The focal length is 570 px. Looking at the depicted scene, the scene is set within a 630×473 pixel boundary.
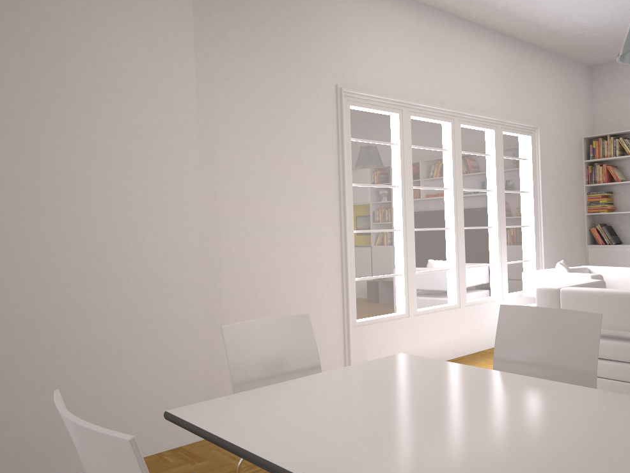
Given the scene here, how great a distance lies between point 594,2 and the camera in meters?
5.60

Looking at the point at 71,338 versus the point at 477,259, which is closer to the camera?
the point at 71,338

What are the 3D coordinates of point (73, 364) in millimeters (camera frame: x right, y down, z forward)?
(-1328, 704, 3129)

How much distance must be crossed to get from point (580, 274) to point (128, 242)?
13.4 ft

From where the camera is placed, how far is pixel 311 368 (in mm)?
2578

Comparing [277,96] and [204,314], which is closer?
[204,314]

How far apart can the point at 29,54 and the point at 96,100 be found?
0.40m

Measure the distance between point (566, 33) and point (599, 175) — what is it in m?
2.07

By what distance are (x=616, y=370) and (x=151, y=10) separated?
379 cm

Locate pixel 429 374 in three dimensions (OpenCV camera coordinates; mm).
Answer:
(456, 550, 2273)

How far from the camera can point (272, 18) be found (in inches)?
168

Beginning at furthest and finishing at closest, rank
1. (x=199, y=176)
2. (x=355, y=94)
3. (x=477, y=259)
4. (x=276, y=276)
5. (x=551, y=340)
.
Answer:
(x=477, y=259)
(x=355, y=94)
(x=276, y=276)
(x=199, y=176)
(x=551, y=340)

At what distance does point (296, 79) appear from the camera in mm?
4423

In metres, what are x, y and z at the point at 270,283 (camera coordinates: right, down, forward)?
(-0.33, 0.35, 4.24)

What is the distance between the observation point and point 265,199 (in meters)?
4.21

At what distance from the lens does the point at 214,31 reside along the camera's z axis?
3.94m

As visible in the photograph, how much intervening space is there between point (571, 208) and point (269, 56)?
16.3 ft

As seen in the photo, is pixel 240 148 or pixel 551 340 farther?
pixel 240 148

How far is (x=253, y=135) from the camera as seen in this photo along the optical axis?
4152 mm

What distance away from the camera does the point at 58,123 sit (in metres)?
3.09

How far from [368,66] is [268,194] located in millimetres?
1607

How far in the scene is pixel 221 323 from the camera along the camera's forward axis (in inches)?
156

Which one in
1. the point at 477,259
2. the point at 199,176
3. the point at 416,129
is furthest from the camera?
the point at 477,259
